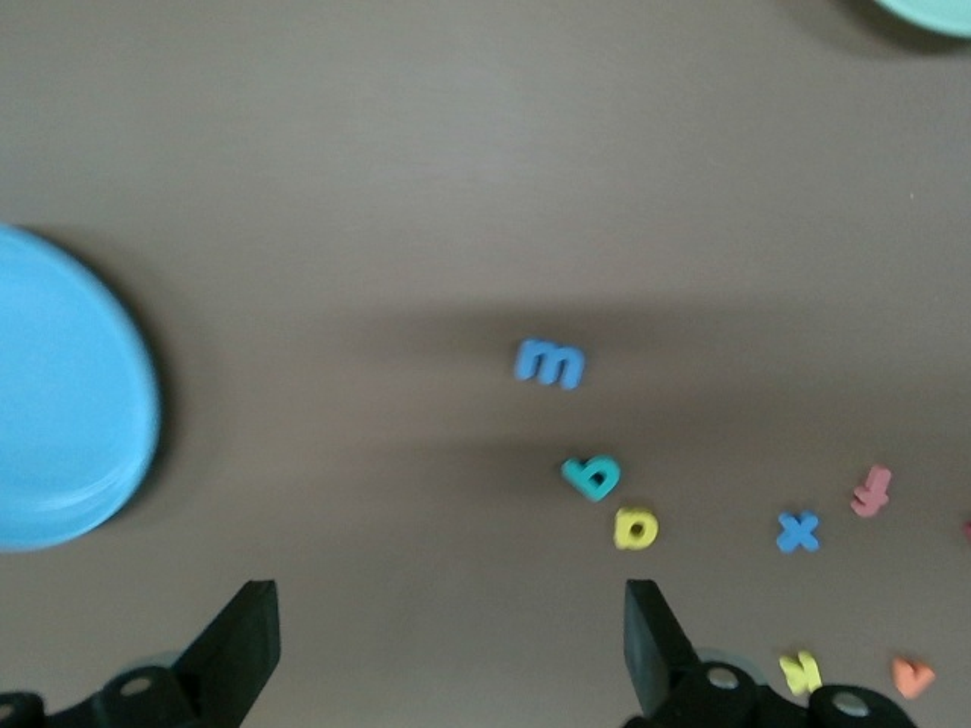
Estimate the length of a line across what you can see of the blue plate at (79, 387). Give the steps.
Real span ≈ 16.3 cm
Edge pixels: (80, 266), (80, 534)
Apparent span = 534 - 266 = 268 px
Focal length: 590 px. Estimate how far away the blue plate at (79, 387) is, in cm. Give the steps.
Depth = focal length * real span / apparent span = 590 * 16.3 / 268 = 35.9 cm
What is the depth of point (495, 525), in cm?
37.7
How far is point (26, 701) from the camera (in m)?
0.098
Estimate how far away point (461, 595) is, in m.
0.390
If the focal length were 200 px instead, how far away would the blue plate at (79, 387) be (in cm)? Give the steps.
Depth = focal length * real span / apparent span = 200 * 16.3 / 268 = 12.2 cm
